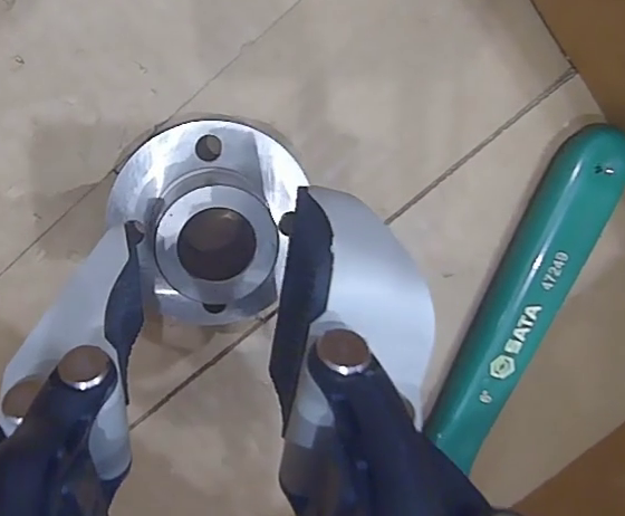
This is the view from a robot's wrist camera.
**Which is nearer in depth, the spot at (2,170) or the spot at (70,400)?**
the spot at (70,400)

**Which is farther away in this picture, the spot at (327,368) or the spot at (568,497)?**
the spot at (568,497)

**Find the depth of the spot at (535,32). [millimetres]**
150mm

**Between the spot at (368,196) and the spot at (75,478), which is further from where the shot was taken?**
the spot at (368,196)

